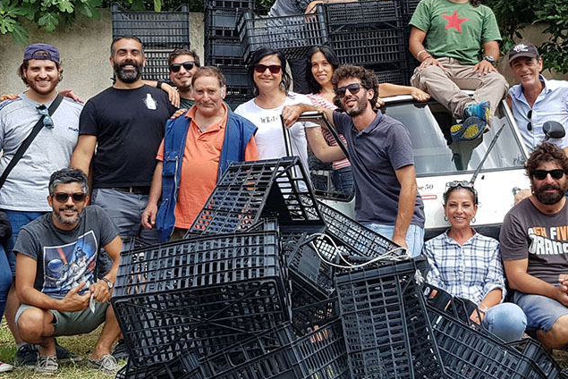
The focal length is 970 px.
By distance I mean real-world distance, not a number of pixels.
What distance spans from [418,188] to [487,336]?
6.94 feet

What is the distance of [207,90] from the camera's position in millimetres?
6362

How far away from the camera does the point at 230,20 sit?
8677mm

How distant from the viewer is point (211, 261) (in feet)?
14.3

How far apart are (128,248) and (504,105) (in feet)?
12.6

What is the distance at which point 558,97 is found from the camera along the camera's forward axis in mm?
7446

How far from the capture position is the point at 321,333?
444 centimetres

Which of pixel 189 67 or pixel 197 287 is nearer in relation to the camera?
pixel 197 287

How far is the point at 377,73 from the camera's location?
8.47 metres

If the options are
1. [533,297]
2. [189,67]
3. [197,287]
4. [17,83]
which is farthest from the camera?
[17,83]

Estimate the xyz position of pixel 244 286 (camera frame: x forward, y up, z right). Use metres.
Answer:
(4.26, -0.42, -0.17)

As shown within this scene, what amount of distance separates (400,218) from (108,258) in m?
2.02

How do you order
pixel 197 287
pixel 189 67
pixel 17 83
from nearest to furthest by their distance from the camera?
pixel 197 287, pixel 189 67, pixel 17 83

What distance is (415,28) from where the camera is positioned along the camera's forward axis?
794 cm

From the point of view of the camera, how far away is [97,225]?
664cm

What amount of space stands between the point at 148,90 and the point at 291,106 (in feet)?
3.78

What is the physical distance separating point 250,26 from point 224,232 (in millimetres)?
3838

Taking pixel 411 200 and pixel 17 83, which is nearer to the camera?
pixel 411 200

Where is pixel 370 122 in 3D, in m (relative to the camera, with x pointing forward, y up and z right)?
(6.40, 0.44, 0.58)

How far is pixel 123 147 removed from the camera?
6955 mm

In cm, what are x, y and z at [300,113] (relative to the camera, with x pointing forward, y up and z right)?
(661, 52, 11)

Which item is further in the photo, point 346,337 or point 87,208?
point 87,208

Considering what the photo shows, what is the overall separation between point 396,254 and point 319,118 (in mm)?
1826
